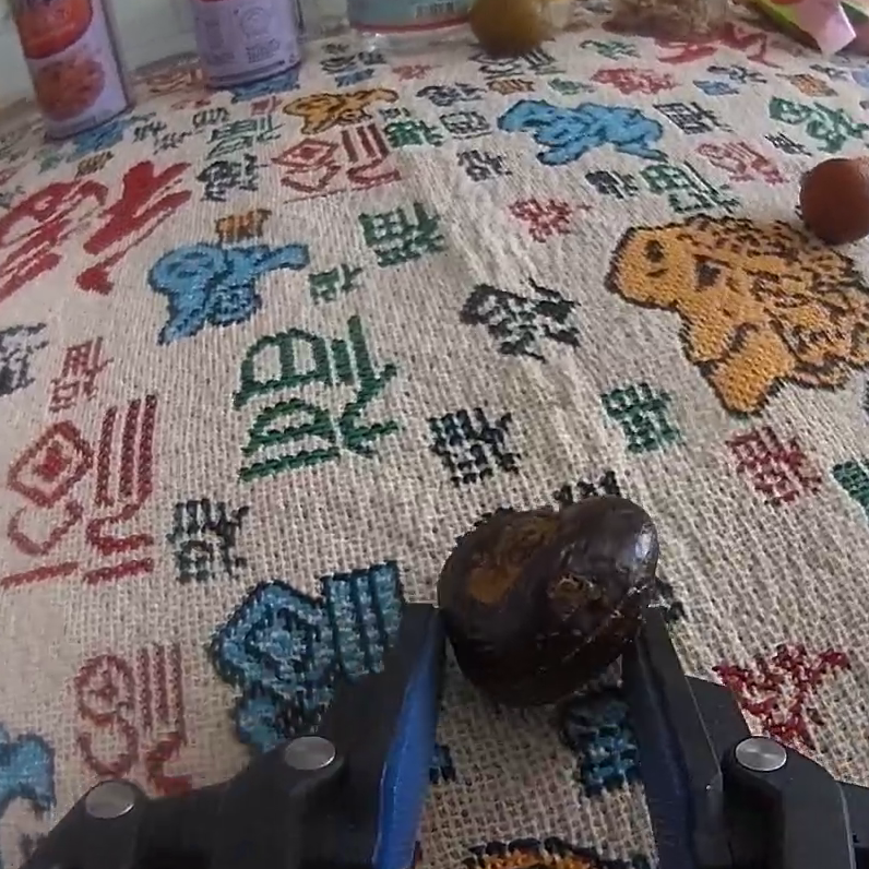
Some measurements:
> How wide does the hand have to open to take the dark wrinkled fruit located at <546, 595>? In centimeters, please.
roughly 3.7 cm
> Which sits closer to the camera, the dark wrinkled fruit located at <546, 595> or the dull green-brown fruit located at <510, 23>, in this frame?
Going with the dark wrinkled fruit.
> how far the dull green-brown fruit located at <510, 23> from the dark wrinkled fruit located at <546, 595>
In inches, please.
That's roughly 13.9 in.
